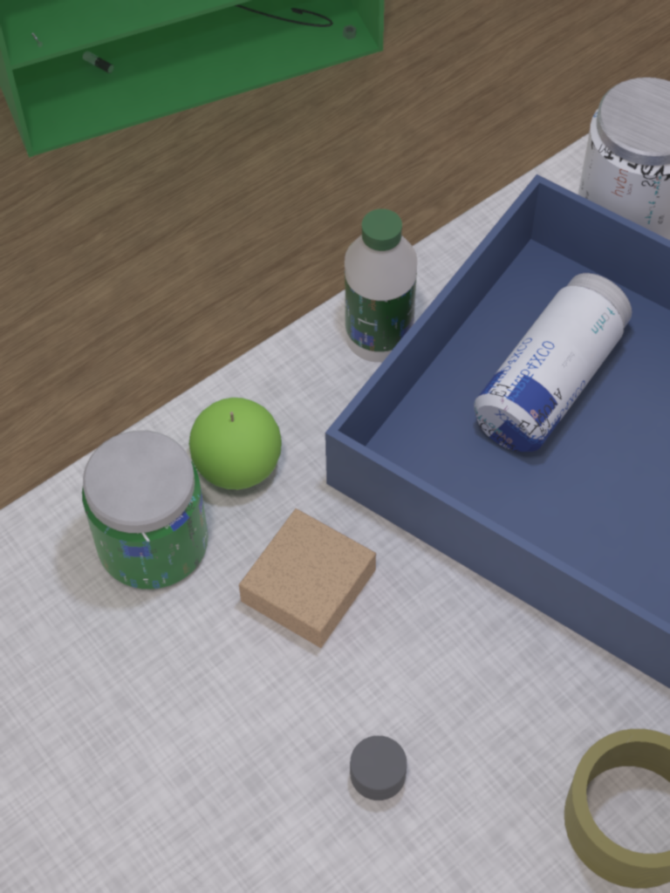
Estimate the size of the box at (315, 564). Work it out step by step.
Physical size: about 8.0 cm
Edges: (276, 621), (338, 532)
Apparent size = sqrt((338 - 276)^2 + (621 - 532)^2) = 108 px
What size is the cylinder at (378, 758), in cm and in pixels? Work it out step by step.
Physical size: about 4.3 cm
Edges: (378, 735), (378, 800)
Apparent size = 800 - 735 = 65 px
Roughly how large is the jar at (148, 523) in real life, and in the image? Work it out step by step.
Physical size: about 12.0 cm
Edges: (126, 433), (164, 586)
Apparent size = sqrt((164 - 126)^2 + (586 - 433)^2) = 158 px
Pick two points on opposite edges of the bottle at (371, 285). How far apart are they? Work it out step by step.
Physical size: about 5.4 cm
Edges: (345, 285), (415, 285)
Apparent size = 415 - 345 = 70 px
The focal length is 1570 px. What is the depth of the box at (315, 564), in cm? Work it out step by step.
Distance from the camera = focal length * physical size / apparent size = 1570 * 8.0 / 108 = 116.3 cm
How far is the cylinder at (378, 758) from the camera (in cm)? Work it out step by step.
Distance from the camera = focal length * physical size / apparent size = 1570 * 4.3 / 65 = 103.9 cm
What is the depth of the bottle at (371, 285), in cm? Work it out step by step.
Distance from the camera = focal length * physical size / apparent size = 1570 * 5.4 / 70 = 121.1 cm
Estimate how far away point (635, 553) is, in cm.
117.1
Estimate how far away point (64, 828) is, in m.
1.069
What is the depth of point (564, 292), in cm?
123.4
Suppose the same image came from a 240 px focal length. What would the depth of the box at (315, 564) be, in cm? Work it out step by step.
Distance from the camera = focal length * physical size / apparent size = 240 * 8.0 / 108 = 17.8 cm
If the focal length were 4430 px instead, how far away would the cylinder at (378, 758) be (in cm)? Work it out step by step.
Distance from the camera = focal length * physical size / apparent size = 4430 * 4.3 / 65 = 293.1 cm
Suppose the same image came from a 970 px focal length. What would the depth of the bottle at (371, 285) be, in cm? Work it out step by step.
Distance from the camera = focal length * physical size / apparent size = 970 * 5.4 / 70 = 74.8 cm
